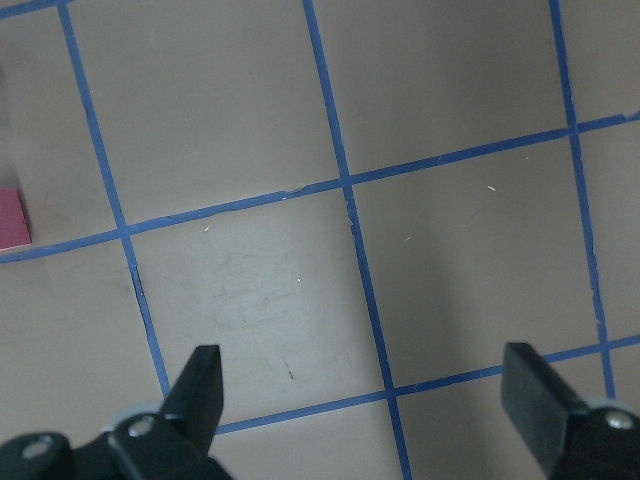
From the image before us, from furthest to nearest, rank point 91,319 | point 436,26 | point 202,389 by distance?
point 91,319 > point 436,26 > point 202,389

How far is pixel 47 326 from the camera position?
50.5cm

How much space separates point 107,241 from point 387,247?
0.973 feet

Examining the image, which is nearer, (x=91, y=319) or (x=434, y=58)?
(x=434, y=58)

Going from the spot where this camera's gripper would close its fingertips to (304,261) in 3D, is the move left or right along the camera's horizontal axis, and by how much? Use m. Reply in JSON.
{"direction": "left", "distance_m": 0.037}

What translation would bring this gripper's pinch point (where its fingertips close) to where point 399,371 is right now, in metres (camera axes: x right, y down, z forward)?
(0.067, 0.108, 0.358)

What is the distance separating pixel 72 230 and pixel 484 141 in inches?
17.35

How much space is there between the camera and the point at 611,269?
0.503 metres

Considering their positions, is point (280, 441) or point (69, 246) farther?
point (280, 441)

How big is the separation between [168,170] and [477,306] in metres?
0.359

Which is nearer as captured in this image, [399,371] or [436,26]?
[436,26]

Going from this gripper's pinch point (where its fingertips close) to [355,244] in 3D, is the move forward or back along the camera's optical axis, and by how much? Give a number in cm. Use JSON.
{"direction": "forward", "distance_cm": 33.8}

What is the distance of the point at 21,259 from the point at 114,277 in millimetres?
100

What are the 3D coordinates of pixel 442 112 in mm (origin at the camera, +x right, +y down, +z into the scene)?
(117, -129, 479)

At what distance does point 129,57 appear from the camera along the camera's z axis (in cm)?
47.0

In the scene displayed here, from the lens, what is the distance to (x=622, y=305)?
50.9 centimetres

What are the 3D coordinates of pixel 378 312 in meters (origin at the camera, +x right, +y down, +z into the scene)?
(0.054, 0.080, 0.508)

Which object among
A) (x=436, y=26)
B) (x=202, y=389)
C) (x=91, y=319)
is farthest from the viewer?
(x=91, y=319)

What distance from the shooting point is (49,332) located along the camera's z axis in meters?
0.506

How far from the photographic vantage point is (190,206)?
49.0cm

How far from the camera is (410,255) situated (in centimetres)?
49.9

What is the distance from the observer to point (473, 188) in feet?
1.608

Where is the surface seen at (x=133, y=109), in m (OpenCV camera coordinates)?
(-0.199, -0.132, 0.477)

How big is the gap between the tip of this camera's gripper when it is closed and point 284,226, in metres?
0.344

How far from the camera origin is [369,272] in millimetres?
502

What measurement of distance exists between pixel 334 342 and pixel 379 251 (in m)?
0.111

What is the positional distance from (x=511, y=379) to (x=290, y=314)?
0.384 metres
